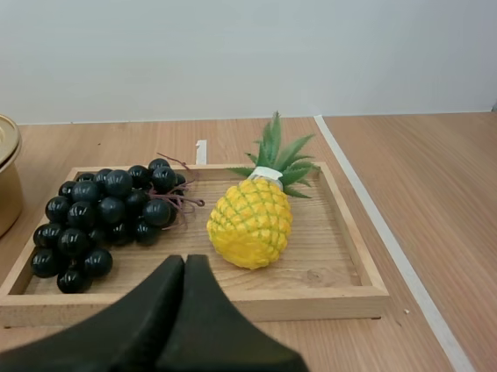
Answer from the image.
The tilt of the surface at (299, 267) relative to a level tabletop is 1°.
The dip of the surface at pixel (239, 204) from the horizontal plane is 28°.
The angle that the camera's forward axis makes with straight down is 53°.
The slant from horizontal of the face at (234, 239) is 82°.
